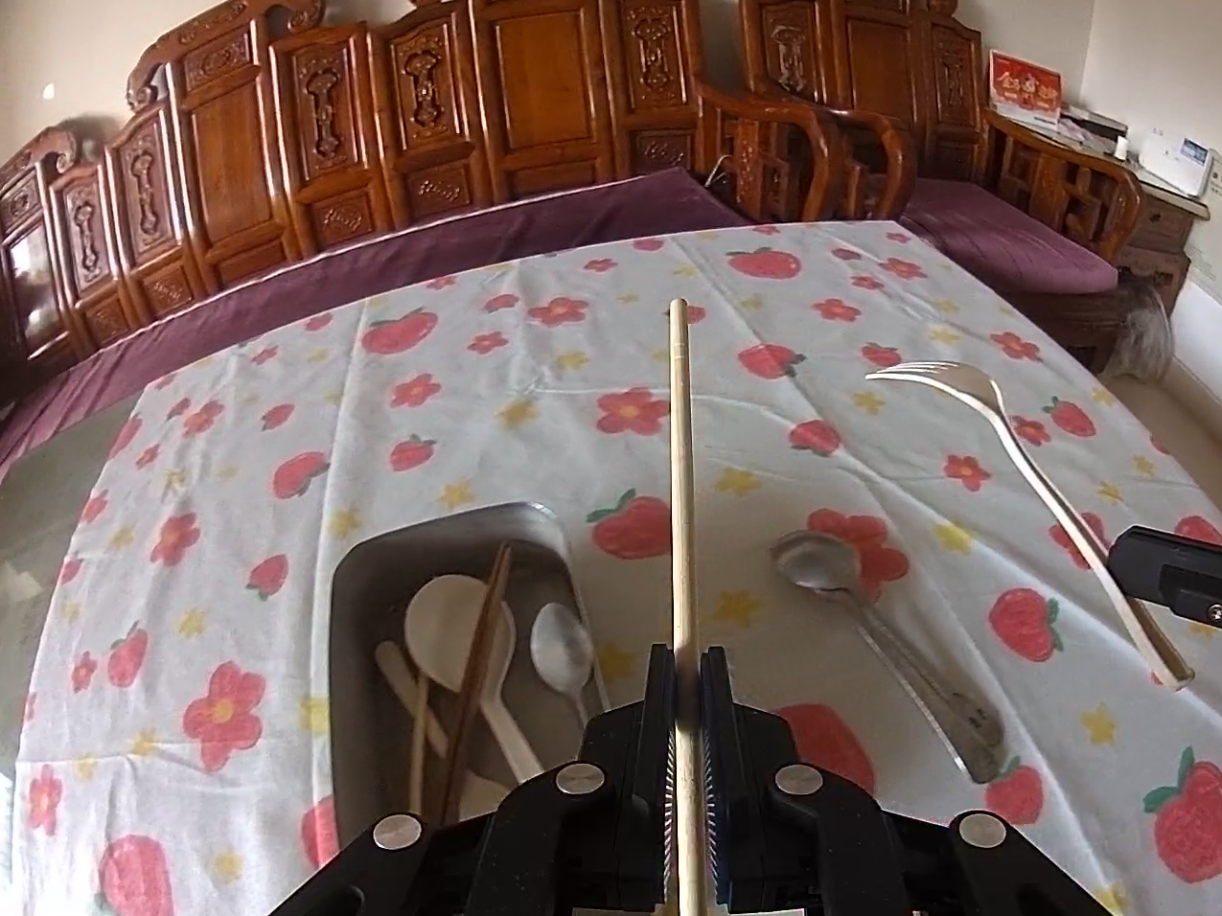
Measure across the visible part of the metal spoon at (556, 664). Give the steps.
Actual size ≈ 2.9 cm
Edges: (533, 664), (593, 664)
Size in pixels = 593 − 533 = 60 px
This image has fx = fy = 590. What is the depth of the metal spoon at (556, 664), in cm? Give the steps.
Distance = focal length × actual size / size in pixels = 590 × 2.9 / 60 = 28.5 cm
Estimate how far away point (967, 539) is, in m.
0.34
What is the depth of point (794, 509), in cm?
35.4
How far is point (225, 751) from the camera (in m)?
0.23
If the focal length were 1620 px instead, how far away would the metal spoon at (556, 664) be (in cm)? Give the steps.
Distance = focal length × actual size / size in pixels = 1620 × 2.9 / 60 = 78.3 cm
